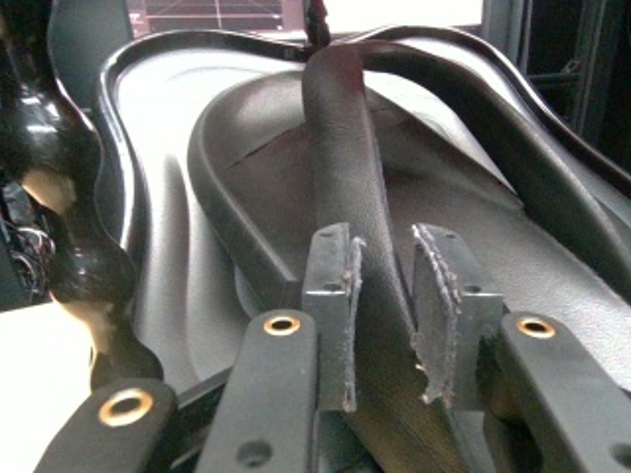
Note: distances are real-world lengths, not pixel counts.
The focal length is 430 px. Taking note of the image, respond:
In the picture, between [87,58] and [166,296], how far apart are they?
167.2 cm

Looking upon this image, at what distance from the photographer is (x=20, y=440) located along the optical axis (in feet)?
0.934

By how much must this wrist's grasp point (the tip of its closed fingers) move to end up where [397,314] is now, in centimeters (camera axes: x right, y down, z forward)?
(0.4, 1.2, -0.6)

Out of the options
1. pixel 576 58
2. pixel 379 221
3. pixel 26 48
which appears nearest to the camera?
pixel 26 48

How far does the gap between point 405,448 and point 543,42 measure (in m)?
1.559

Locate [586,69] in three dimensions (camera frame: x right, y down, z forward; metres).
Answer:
(0.797, -0.490, 1.202)

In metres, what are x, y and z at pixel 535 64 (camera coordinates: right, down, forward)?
(0.719, -0.564, 1.349)

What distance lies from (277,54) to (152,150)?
122 millimetres

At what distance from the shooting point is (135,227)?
184 mm

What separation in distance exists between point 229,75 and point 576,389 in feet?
0.888

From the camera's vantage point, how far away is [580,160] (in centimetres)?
24.8

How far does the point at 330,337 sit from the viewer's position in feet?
0.259

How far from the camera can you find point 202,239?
19.2 centimetres

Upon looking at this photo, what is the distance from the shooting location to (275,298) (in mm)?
136

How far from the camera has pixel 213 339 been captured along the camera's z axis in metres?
0.160

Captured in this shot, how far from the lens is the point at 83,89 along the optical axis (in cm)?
156.7

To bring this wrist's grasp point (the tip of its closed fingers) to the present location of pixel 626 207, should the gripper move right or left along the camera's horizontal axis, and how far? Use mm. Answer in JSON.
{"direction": "right", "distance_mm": 154}

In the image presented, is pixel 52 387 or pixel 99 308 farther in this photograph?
pixel 52 387

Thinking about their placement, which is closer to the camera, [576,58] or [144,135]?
[144,135]

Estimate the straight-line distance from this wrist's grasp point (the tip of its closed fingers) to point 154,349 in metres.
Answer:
0.084

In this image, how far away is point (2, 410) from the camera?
12.17 inches

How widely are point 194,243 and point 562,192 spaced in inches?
6.83

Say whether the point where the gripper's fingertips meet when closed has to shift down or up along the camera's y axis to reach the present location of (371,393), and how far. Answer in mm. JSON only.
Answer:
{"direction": "down", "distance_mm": 31}

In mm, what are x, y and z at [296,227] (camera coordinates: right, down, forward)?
(-7, -3, 167)

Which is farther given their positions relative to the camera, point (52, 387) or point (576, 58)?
point (576, 58)

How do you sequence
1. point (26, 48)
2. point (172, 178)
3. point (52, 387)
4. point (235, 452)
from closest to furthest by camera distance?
point (235, 452) < point (26, 48) < point (172, 178) < point (52, 387)

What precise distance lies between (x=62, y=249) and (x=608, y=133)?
1.585 m
